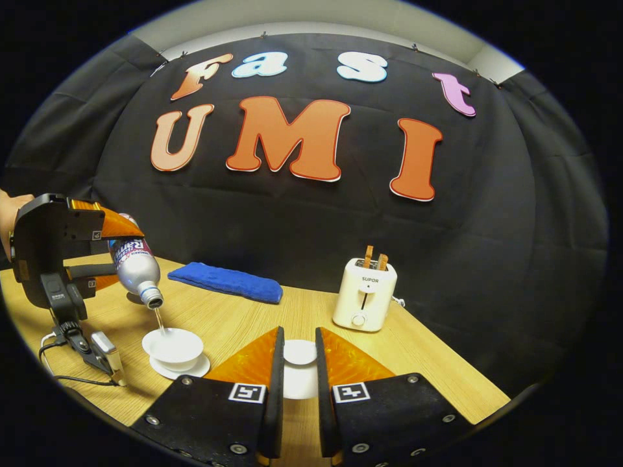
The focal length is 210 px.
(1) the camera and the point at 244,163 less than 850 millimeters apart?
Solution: yes
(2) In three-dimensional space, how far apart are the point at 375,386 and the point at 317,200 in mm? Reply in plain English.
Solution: 579 millimeters
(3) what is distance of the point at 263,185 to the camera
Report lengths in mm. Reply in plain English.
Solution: The point at 263,185 sits about 617 millimeters away.
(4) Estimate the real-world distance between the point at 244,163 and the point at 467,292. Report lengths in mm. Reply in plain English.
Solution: Somewhere around 926 millimeters.
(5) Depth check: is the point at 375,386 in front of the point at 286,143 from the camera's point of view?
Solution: yes
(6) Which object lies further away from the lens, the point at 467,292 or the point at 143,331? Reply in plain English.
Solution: It would be the point at 467,292.
